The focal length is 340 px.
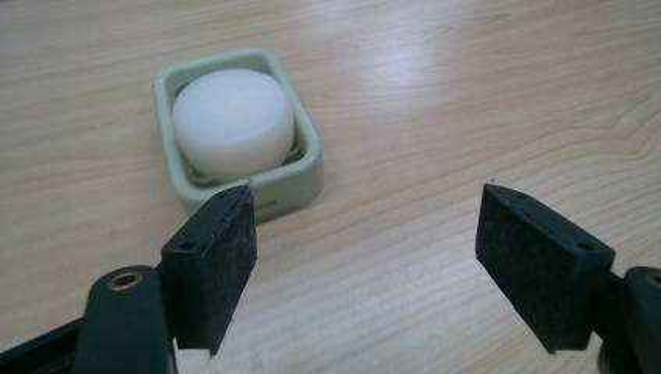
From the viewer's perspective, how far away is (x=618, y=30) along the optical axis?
33.0 cm

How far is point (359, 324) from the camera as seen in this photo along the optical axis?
0.555 ft

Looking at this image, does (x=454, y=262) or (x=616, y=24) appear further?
(x=616, y=24)

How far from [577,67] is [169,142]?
33.4 centimetres

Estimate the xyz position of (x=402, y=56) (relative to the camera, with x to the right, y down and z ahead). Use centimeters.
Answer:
(6.3, -11.4, 29.6)

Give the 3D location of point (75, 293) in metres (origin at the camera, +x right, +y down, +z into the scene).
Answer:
(-0.133, 0.055, 0.174)

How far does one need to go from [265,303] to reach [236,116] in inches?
3.84

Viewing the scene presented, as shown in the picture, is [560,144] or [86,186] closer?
[86,186]

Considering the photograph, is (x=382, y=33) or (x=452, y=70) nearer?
(x=452, y=70)

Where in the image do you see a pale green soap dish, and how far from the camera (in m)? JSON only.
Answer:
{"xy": [300, 178], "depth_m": 0.186}

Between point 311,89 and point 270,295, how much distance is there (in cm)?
16.3

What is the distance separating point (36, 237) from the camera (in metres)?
0.191

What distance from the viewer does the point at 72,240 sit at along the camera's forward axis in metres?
0.191

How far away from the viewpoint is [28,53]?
0.284 m

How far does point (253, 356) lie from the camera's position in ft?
0.525

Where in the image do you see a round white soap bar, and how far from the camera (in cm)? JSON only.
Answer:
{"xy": [233, 120], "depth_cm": 17.2}

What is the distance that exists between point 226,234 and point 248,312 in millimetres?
109

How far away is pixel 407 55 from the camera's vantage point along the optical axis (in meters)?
0.297

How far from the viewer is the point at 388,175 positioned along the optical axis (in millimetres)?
223
